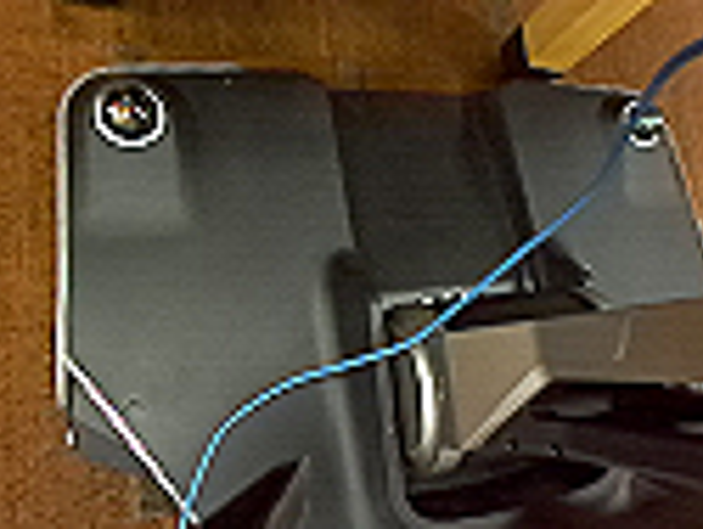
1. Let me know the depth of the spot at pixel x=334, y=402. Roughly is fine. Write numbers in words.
three hundred eighty-four millimetres
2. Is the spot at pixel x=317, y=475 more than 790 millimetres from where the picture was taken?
nope
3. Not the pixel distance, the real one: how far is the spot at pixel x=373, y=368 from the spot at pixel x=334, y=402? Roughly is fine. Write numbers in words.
forty-two millimetres
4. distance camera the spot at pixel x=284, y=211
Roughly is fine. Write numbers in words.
four hundred thirty-one millimetres
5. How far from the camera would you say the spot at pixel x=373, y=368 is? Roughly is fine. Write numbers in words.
three hundred seventy-one millimetres
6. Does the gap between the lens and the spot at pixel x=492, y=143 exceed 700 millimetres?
nope
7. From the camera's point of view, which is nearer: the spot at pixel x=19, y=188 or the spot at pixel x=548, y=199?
the spot at pixel x=548, y=199
